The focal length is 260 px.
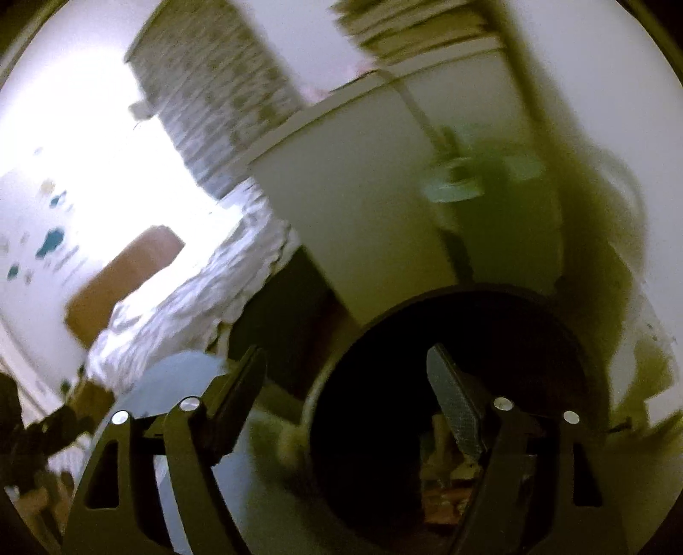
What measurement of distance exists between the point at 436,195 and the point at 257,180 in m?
0.404

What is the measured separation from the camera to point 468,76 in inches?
11.46

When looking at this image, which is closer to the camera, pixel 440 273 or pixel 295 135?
pixel 295 135

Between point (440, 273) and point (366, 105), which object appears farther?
point (440, 273)

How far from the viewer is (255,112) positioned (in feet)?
4.933

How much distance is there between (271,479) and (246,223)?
1.581 metres

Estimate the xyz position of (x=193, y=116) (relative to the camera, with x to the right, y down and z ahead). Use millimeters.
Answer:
(-1220, -1374, 1582)

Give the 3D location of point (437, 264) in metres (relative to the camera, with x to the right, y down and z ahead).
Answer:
(0.203, -0.043, 0.546)

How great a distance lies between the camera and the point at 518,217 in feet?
0.778

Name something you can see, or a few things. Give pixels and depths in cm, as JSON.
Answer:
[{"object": "pale green appliance", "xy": [490, 205], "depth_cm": 23.9}, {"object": "white cabinet", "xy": [350, 213], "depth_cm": 52.7}, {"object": "bin", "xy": [376, 410], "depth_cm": 29.8}]

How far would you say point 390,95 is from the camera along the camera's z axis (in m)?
0.350

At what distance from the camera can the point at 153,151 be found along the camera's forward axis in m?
1.870

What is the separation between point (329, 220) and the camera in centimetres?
55.7

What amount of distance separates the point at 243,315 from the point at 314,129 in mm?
571

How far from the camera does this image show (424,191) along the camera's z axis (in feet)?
1.045

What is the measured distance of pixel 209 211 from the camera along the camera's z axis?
2.199 meters

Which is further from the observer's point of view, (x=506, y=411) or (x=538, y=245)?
(x=538, y=245)

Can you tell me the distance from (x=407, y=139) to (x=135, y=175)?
3129 mm
